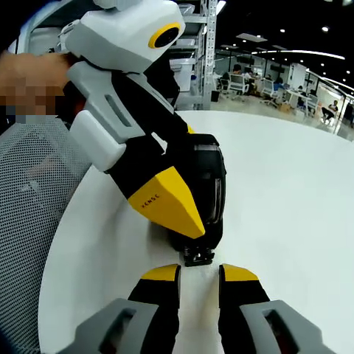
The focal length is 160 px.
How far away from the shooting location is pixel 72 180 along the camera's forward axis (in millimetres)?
230

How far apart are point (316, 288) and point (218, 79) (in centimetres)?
441.5

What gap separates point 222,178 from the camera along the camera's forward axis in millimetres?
100

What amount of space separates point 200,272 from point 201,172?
0.294ft

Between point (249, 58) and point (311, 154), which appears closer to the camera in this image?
point (311, 154)

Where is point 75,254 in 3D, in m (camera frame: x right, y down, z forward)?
(-0.118, 0.082, 0.132)

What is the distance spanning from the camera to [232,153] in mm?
262

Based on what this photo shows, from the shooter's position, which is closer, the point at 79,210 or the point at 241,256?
the point at 241,256

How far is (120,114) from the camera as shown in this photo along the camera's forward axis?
0.081 metres

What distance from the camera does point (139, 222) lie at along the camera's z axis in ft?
0.543

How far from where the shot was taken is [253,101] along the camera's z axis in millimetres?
3587

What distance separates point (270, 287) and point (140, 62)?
22.1 cm

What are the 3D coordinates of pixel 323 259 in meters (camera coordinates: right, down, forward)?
(0.164, 0.094, 0.098)

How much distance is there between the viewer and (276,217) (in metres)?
0.155

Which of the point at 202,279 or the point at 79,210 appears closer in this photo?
the point at 202,279

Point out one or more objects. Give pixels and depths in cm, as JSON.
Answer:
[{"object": "tape measure", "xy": [199, 193], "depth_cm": 10.1}]

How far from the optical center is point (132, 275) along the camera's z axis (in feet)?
0.391
